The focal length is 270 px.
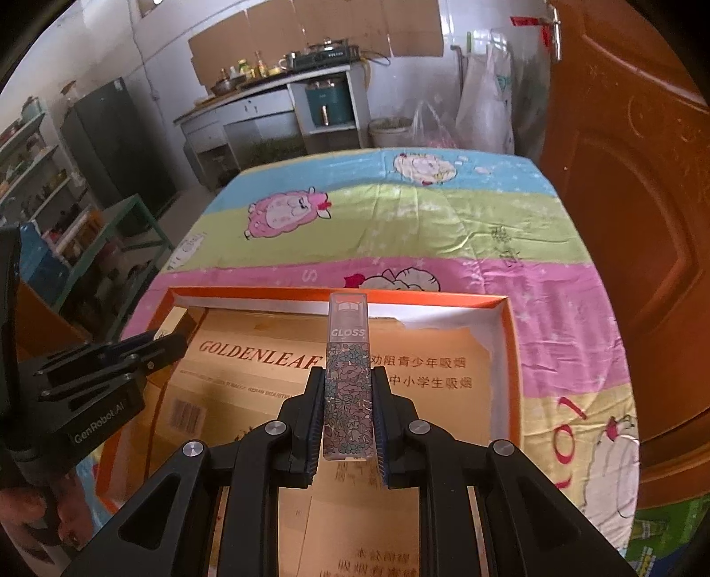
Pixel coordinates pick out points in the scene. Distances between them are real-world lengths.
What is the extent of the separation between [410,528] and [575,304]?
21.7cm

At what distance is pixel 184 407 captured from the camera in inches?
7.17

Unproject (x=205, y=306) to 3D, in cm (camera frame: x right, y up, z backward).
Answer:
(-14.2, -0.2, -24.2)

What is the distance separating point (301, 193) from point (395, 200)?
0.134 m

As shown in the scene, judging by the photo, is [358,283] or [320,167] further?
[320,167]

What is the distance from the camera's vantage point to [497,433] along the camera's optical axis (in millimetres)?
135

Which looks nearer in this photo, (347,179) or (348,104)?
(347,179)

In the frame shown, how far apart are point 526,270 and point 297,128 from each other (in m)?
1.796

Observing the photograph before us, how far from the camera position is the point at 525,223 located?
9.77 inches

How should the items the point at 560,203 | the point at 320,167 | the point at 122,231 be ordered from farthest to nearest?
the point at 122,231
the point at 320,167
the point at 560,203

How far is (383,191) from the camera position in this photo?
0.315m

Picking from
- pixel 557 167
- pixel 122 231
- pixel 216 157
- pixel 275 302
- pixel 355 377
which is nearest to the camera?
pixel 355 377

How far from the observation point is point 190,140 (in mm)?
1392

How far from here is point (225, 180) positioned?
1.738 meters

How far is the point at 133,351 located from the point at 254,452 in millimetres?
123

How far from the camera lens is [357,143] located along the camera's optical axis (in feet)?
4.598

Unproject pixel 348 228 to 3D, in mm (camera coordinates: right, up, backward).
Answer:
(-2, 80, -283)

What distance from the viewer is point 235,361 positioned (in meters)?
0.205

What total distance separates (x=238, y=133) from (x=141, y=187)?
3.922ft

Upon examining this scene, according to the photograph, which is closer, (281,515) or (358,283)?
(281,515)

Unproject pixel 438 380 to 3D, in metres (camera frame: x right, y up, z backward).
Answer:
(0.057, -0.050, -0.167)

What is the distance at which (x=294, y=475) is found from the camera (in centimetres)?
6.2

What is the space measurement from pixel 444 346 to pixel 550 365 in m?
0.086
